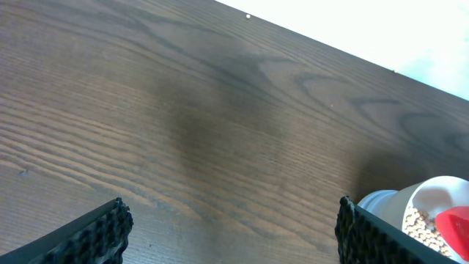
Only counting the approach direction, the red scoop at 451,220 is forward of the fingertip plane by 11.9 cm.
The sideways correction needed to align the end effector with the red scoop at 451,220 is 23.5 cm right.
